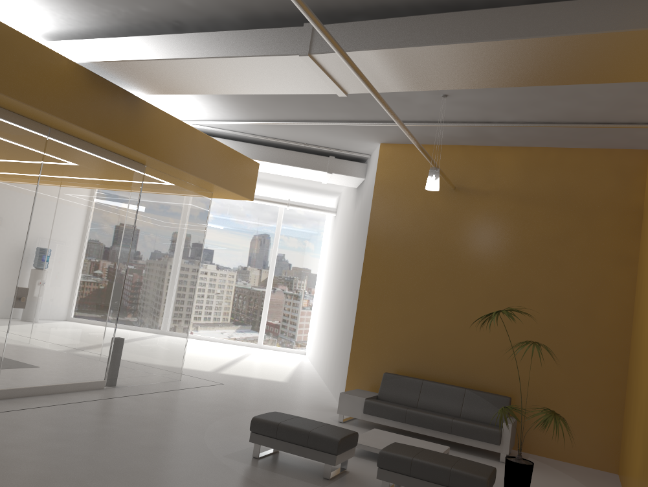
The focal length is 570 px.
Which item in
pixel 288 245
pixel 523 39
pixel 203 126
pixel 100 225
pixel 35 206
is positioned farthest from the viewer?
pixel 288 245

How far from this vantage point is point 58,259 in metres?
7.28

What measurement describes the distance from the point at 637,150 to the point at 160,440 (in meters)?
7.42

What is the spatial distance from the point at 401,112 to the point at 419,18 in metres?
3.08

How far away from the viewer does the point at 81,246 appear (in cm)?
759

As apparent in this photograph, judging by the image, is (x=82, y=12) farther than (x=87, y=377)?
No

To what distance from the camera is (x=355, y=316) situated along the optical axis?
9556mm

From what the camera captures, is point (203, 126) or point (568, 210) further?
point (203, 126)

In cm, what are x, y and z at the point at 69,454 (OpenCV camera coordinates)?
(-230, 190, 518)

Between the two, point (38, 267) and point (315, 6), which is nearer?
point (315, 6)

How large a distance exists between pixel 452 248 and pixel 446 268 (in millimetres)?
321

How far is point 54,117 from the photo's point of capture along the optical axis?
6451mm

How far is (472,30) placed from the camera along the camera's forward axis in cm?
489

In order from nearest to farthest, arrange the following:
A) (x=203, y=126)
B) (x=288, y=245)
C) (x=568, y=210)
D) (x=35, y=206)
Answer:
(x=35, y=206) → (x=568, y=210) → (x=203, y=126) → (x=288, y=245)

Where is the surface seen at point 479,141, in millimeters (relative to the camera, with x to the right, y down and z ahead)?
(2413, -1589, 8927)

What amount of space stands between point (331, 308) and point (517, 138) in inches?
234

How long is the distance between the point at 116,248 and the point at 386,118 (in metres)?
4.35

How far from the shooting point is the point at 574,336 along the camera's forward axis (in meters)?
8.20

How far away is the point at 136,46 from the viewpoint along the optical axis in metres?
6.46

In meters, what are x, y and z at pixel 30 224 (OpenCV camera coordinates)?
(-3.52, -0.23, 6.87)

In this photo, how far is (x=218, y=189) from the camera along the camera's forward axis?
9.65 meters

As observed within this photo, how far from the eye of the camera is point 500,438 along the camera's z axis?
739cm

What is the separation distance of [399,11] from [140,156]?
4.22m
